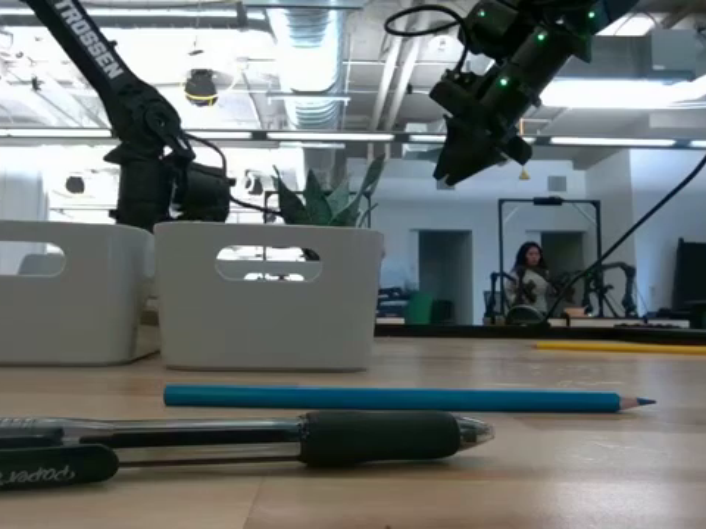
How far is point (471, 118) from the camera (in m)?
0.523
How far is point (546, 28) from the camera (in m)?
0.534
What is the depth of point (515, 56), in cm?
55.4
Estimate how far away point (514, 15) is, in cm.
56.3
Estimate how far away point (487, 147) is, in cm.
61.8
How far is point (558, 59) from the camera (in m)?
0.539
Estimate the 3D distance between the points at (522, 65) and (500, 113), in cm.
5.6
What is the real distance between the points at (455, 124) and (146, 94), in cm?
36.3
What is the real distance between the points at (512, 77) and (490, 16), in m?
0.086
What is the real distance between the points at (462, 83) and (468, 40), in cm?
6.6
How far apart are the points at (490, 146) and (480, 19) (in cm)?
15.1
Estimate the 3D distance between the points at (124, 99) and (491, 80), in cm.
43.1
